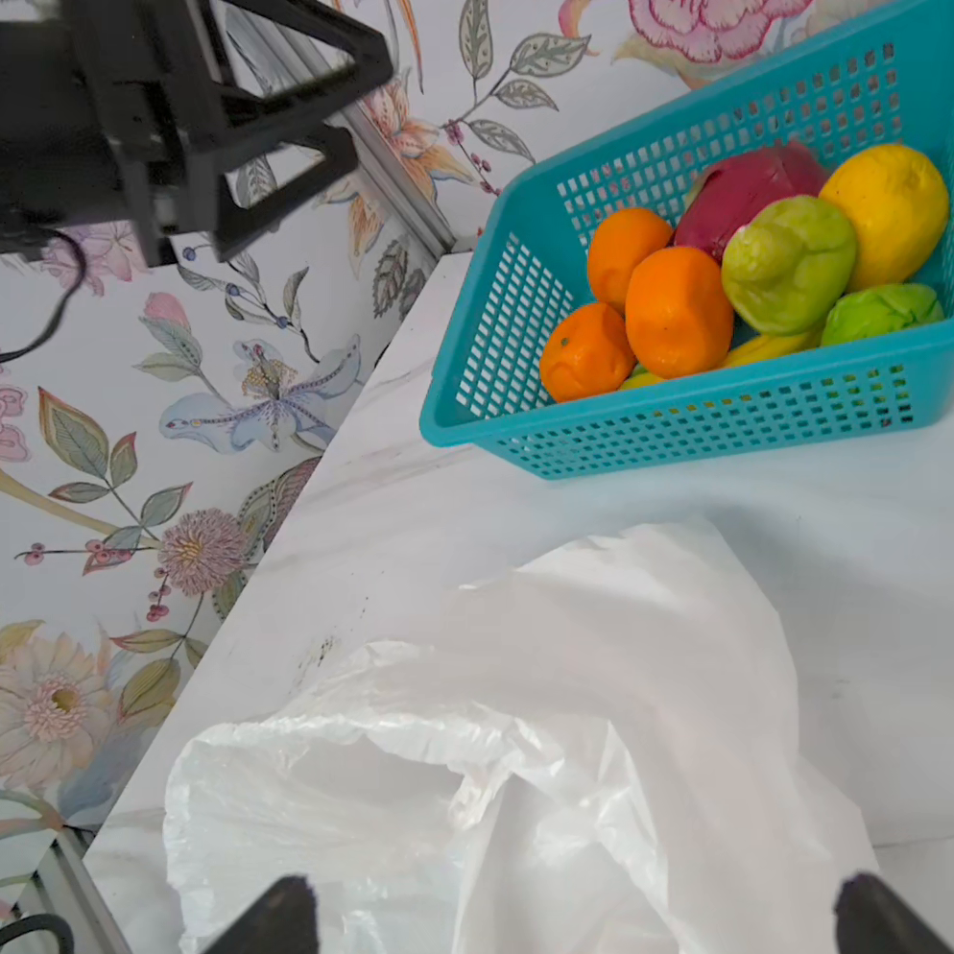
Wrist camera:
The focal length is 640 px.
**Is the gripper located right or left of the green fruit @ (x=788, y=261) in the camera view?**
left

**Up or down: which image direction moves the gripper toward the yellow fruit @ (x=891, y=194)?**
up

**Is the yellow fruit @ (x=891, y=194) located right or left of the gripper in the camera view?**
right

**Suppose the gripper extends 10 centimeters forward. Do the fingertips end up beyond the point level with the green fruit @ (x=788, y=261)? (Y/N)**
N

